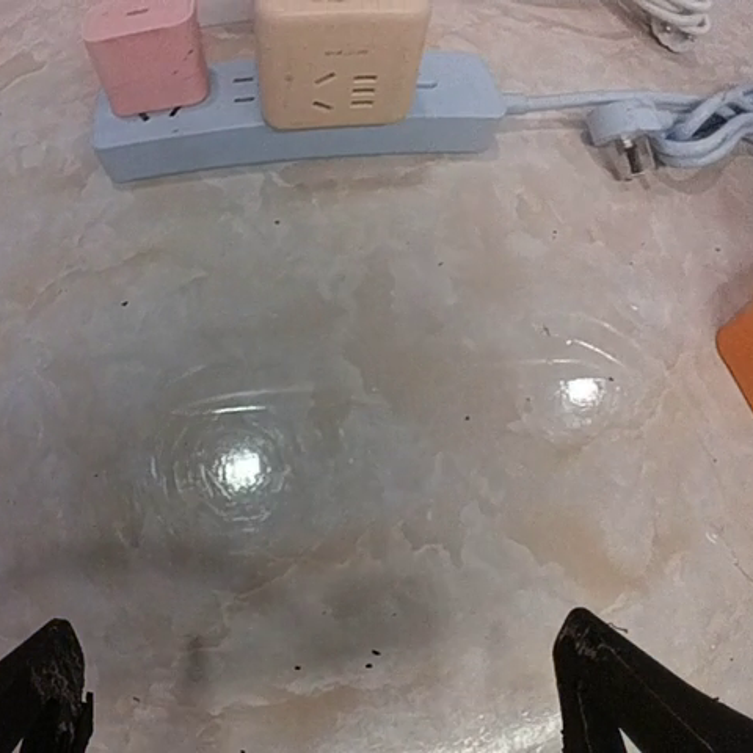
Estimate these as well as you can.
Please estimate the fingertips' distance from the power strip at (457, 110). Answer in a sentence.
From the fingertips, the distance to the power strip at (457, 110) comes to 20.1 cm.
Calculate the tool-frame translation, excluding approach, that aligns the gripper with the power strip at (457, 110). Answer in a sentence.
In the gripper's own frame, pointing the fingers straight at the power strip at (457, 110) calls for a shift of 5.9 cm right and 9.5 cm up.
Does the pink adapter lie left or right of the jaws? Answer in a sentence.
Relative to the end effector, the pink adapter falls on the left.
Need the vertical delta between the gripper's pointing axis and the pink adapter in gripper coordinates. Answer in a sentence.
Viewed through the wrist-mounted camera, the pink adapter is displaced vertically from the gripper's boresight by 12.1 cm up.
